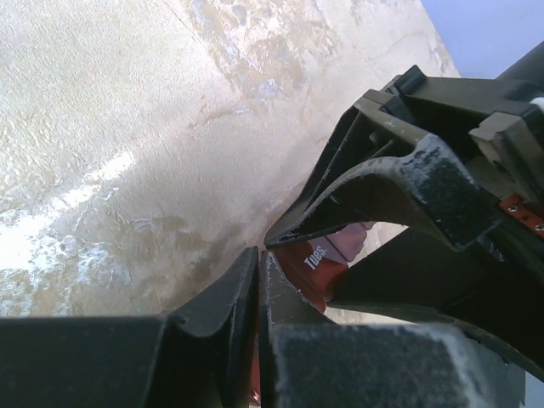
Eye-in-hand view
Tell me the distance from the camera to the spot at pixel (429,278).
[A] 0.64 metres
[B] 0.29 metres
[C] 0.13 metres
[C]
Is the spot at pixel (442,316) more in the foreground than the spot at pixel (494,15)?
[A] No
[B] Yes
[B]
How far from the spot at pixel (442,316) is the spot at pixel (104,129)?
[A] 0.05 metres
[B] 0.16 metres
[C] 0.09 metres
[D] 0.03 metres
[B]
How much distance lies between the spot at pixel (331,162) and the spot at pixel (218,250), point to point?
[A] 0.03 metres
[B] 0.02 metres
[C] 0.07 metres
[C]
